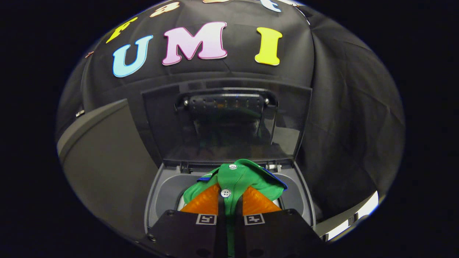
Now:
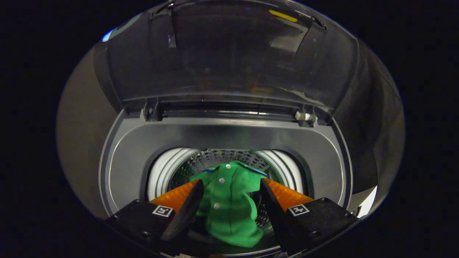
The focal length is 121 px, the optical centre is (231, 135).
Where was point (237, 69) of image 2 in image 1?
[232, 145]
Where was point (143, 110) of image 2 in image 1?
[179, 167]
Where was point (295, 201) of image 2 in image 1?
[263, 209]
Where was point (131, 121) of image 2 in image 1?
[169, 171]
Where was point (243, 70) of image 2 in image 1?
[236, 145]
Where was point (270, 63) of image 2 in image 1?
[250, 139]
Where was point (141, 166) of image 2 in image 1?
[174, 199]
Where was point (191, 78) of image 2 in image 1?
[208, 151]
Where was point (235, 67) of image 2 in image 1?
[232, 145]
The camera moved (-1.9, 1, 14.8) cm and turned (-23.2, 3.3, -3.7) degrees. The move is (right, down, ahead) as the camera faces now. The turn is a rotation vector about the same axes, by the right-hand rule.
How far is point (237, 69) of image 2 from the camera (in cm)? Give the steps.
Same point in image 1: (232, 145)
Lens distortion: too large to triangulate
Estimated depth: about 13.8 cm
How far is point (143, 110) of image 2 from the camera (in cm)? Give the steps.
Same point in image 1: (179, 167)
Lens distortion: too large to triangulate
Estimated depth: about 15.6 cm
